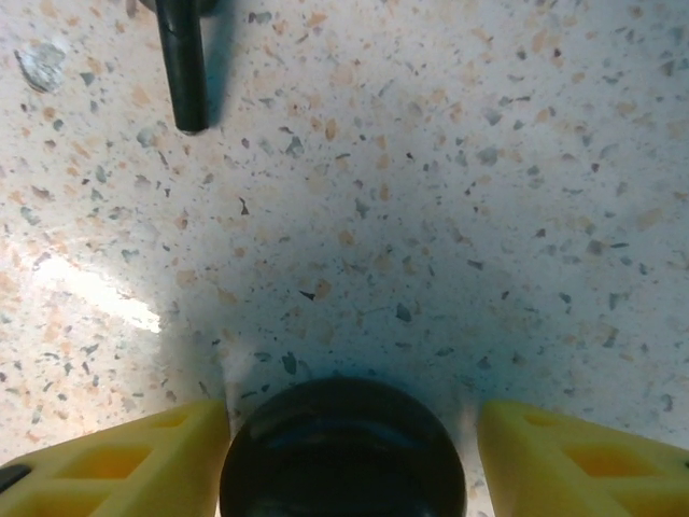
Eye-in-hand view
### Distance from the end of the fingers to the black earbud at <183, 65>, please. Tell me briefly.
Estimated at 76 mm.

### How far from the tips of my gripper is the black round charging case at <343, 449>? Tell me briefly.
18 mm from the fingertips.

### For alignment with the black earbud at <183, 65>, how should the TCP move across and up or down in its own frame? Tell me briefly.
You'd move 28 mm left and 71 mm up.

